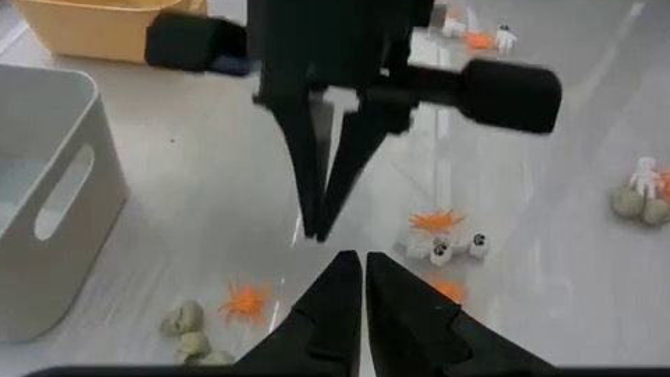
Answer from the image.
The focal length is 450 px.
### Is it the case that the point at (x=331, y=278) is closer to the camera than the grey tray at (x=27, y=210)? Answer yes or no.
Yes

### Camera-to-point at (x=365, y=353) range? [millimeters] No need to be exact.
236mm

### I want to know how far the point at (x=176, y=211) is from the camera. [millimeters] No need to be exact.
294mm

